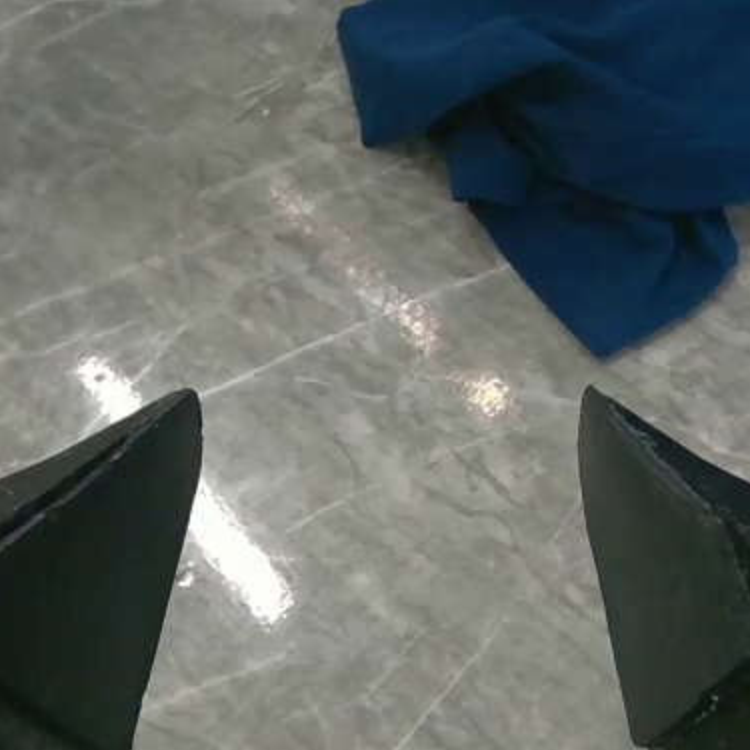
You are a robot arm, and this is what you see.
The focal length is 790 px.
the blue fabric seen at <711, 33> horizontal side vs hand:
right
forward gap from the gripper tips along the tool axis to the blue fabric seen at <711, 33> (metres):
0.215
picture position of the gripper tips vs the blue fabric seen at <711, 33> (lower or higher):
lower
